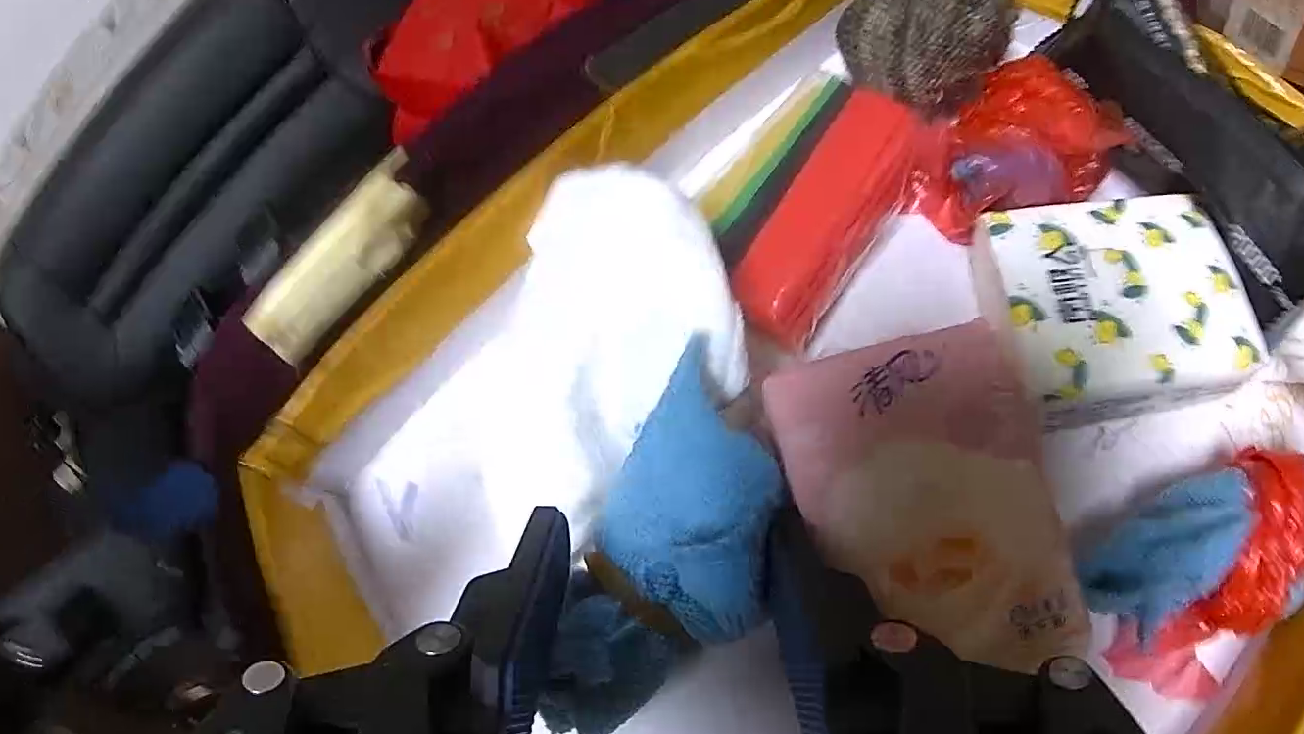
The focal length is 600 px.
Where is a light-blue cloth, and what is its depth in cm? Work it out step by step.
Location: (694, 499)
Endpoints: (630, 454), (768, 525)
Apparent span = sqrt((768 - 630)^2 + (525 - 454)^2) = 155 px
Real span: about 3.2 cm
Depth = focal length * real span / apparent span = 600 * 3.2 / 155 = 12.4 cm
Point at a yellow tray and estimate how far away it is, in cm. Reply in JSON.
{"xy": [328, 631], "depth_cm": 13.1}
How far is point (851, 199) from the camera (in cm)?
15.1
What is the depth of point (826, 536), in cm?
11.2
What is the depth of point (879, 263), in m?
0.154
